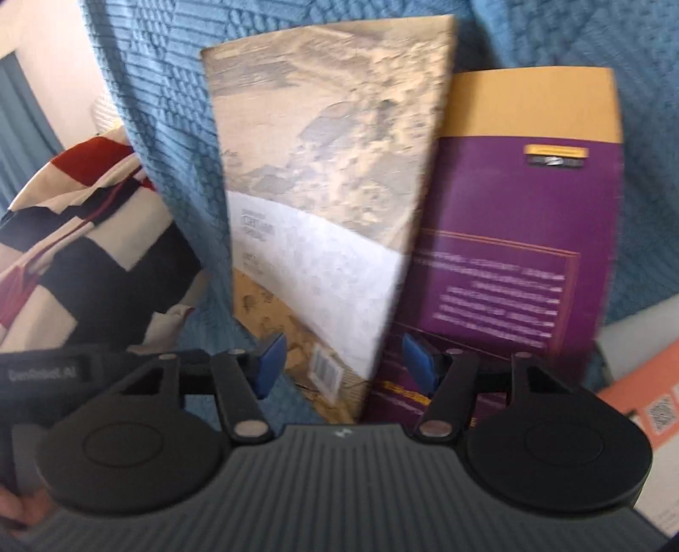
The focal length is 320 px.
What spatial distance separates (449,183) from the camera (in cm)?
13.8

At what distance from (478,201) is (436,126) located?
0.040 meters

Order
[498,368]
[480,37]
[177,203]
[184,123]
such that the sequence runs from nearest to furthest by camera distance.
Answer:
[498,368], [480,37], [184,123], [177,203]

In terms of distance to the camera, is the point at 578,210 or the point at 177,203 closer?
the point at 578,210

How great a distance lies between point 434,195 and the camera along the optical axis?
0.144 m

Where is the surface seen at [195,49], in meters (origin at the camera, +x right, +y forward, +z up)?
(-0.115, 0.176, 0.165)

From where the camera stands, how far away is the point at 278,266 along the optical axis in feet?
0.762

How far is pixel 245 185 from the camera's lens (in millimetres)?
231

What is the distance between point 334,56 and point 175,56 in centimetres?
14.3

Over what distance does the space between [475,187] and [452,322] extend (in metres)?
0.065

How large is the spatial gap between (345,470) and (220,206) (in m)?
0.263

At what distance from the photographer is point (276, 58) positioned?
164mm

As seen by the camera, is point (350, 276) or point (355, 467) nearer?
point (355, 467)

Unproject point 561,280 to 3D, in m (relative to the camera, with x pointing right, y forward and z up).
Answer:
(0.088, 0.108, -0.006)

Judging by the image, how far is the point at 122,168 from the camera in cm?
33.6

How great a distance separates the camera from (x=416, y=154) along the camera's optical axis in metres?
0.140

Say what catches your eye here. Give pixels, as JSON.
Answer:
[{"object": "yellow top band", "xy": [534, 105]}, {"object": "orange-and-white paper", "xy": [645, 408]}]

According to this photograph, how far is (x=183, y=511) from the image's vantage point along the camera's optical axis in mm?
33
